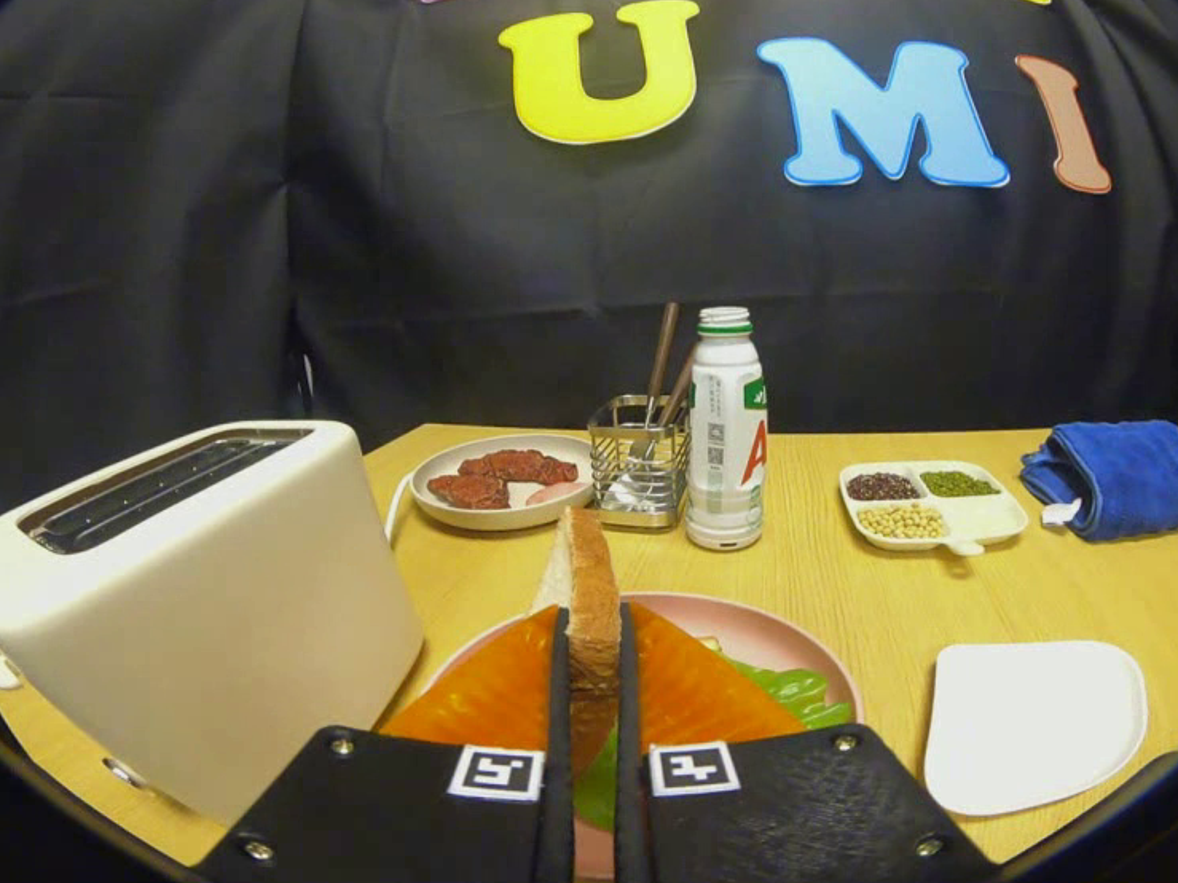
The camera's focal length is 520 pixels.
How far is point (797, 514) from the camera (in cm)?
42.6
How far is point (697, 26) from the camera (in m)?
0.58
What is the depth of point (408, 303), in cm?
79.2
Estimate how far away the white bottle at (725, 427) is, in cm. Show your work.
True size ≈ 5.6 cm
Edges: (690, 426), (768, 429)
Size in the image = √((768 - 690)² + (429 - 426)²) = 78 px
Distance = focal length × true size / size in the image = 520 × 5.6 / 78 = 37.3 cm
